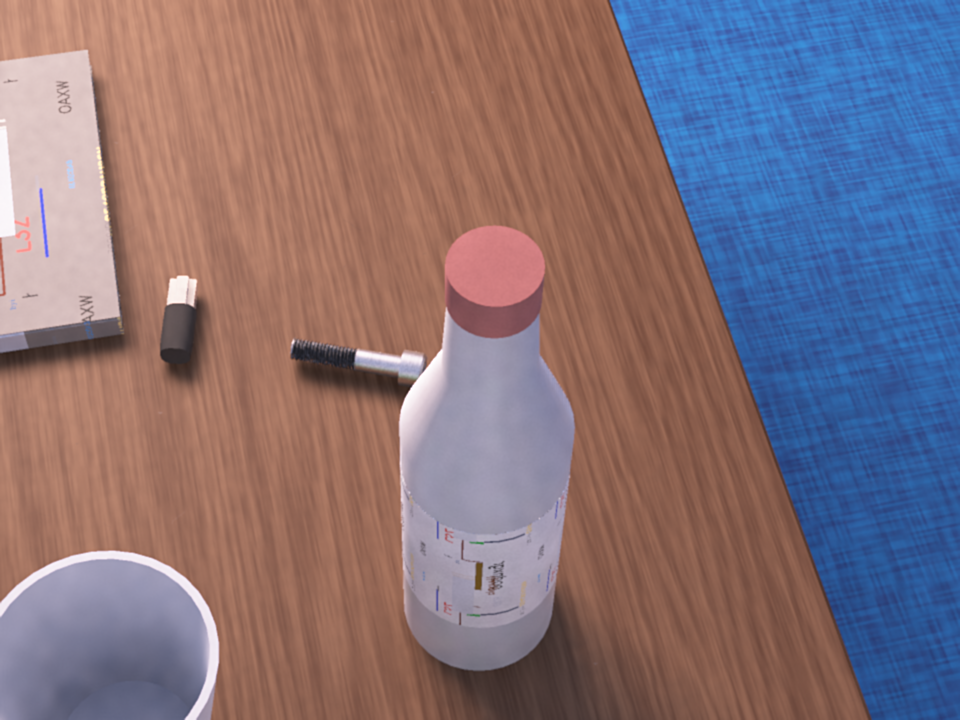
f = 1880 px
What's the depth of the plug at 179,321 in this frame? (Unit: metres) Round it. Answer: About 0.81 m
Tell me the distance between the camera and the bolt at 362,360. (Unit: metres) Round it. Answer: About 0.80 m
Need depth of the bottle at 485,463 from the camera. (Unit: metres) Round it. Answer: About 0.61 m
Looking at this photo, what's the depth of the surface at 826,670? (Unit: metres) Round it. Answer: About 0.74 m
